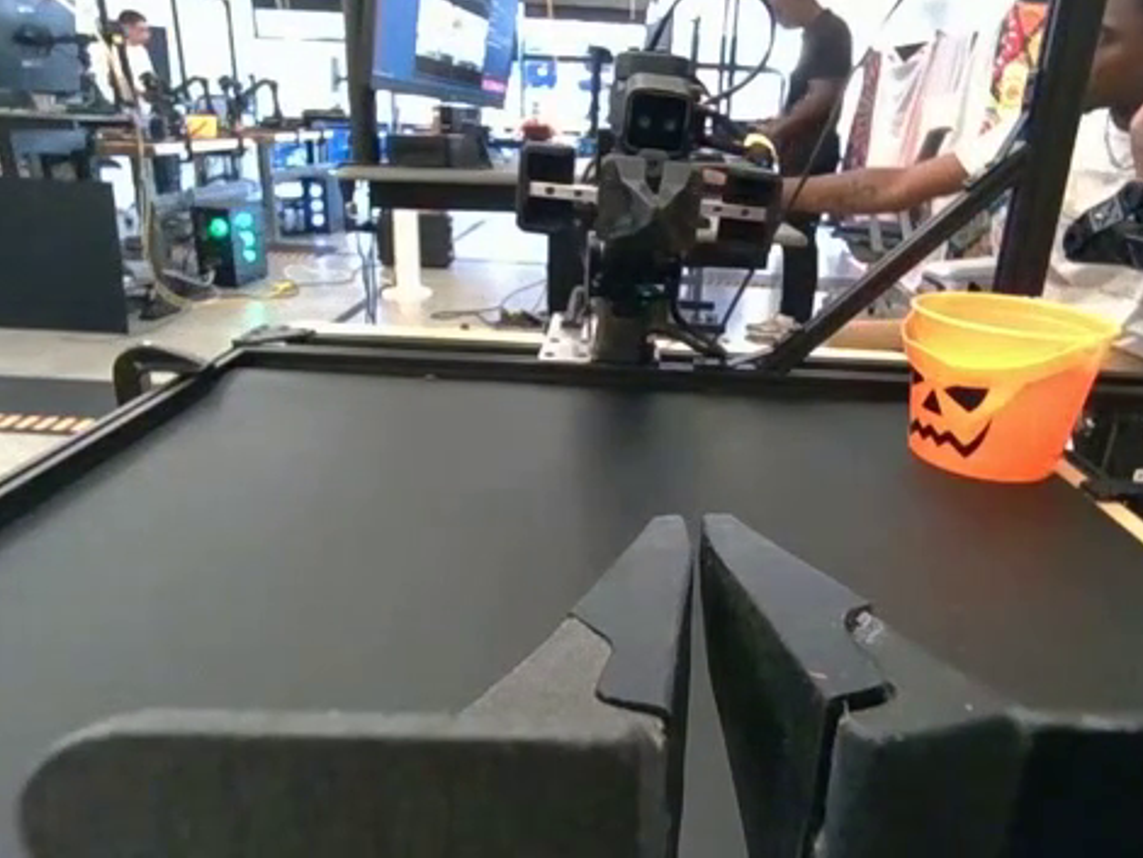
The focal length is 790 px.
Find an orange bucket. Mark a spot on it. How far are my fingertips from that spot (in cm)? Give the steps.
Where the fingertips would meet: at (694, 566), depth ≈ 11.0 cm
Orange bucket: at (1008, 351), depth ≈ 54.1 cm
Ahead = object depth - fingertip depth = 54.1 - 11.0 = 43.1 cm
Right of the fingertips ≈ 25.6 cm
Down from the fingertips ≈ -7.2 cm
Total distance = √(ahead² + right² + down²) = √(43.1² + 25.6² + (-7.2)²) = 50.6 cm
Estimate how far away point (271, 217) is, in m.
5.50
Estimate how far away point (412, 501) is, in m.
0.51
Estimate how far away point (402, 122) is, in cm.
146.3
